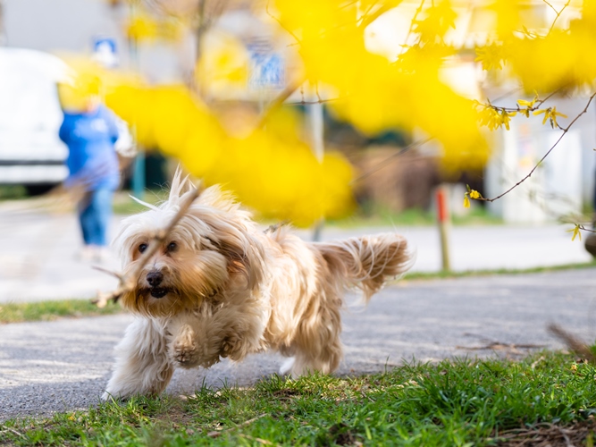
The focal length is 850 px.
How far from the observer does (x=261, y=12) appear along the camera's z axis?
111 inches

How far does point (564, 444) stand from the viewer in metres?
2.98

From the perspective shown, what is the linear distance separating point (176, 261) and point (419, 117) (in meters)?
1.73

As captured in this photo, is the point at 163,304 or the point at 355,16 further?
the point at 163,304

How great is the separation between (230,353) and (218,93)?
1819 millimetres

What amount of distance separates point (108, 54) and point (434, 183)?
16182mm

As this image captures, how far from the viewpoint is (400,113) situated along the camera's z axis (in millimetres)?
2658

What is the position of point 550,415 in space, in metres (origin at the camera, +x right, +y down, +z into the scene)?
(0.95, 0.72, 3.17)

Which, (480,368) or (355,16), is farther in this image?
(480,368)

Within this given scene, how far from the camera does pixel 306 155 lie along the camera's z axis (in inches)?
104

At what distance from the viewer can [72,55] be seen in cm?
281

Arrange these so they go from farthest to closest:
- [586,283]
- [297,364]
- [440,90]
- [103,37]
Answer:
[586,283], [297,364], [103,37], [440,90]

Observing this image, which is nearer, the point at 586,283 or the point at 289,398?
the point at 289,398

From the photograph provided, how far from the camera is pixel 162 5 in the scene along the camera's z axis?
9.31 feet

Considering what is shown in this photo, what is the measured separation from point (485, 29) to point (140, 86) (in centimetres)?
130

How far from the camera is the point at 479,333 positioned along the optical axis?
6091mm

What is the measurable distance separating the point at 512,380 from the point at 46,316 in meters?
4.42

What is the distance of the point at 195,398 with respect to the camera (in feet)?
13.2

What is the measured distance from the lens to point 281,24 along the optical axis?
264 cm

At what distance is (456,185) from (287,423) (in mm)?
16405

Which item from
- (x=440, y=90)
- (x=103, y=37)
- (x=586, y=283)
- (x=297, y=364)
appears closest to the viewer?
(x=440, y=90)

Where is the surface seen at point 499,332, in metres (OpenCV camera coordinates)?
(1.46, 0.78, 6.10)

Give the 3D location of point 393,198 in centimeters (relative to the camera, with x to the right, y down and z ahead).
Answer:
(216, -57, 1905)
